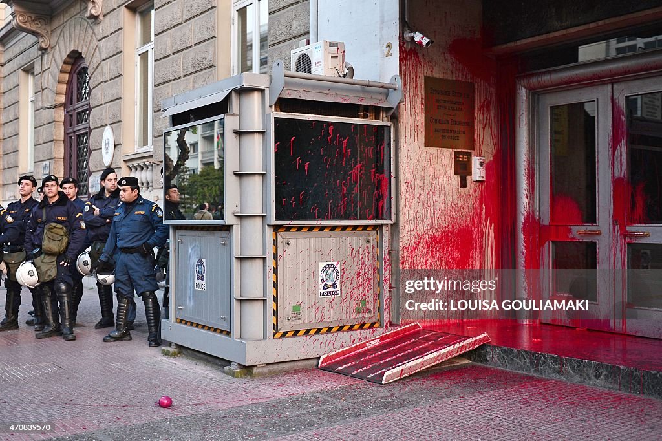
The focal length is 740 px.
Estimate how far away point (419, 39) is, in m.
7.789
